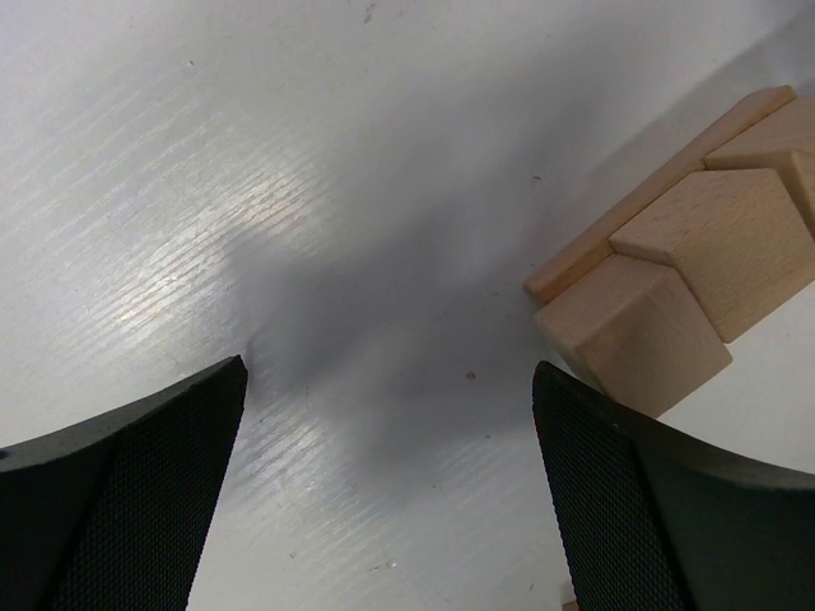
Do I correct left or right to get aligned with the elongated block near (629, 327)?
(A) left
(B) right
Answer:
B
